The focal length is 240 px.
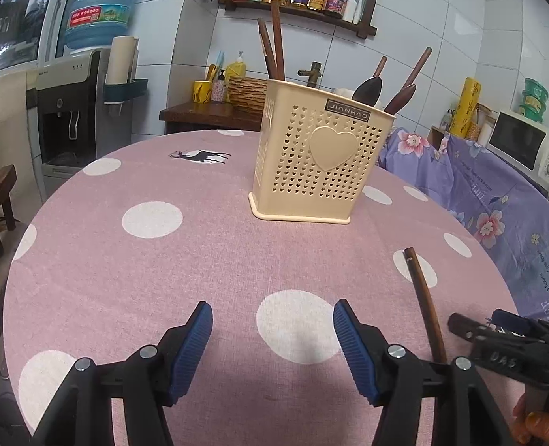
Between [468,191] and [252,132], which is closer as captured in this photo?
[252,132]

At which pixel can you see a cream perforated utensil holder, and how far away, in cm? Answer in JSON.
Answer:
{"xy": [322, 160], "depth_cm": 25.0}

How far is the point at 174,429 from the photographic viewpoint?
3.53 inches

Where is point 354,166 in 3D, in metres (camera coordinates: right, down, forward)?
(0.092, -0.066, 0.264)

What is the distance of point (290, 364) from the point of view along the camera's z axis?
144 millimetres

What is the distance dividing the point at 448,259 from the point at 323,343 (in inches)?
10.98

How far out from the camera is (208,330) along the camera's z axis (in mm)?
108

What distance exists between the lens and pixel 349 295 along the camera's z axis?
0.209m

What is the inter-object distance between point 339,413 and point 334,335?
0.210 feet

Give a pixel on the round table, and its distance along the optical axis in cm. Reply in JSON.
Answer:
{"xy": [115, 277], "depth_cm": 16.7}

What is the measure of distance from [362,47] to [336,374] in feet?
4.400

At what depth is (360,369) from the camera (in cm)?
7.3

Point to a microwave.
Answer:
[529, 146]

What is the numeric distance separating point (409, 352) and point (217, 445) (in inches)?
4.43

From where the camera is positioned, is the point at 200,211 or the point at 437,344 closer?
the point at 437,344

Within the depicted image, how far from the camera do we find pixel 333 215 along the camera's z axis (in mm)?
304

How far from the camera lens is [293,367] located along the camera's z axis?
142 millimetres

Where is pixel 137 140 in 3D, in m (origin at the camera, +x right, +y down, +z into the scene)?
(-0.572, -0.359, 0.864)

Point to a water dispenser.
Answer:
(71, 111)

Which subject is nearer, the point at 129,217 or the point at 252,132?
the point at 129,217

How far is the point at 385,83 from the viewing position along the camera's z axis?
1.026 m
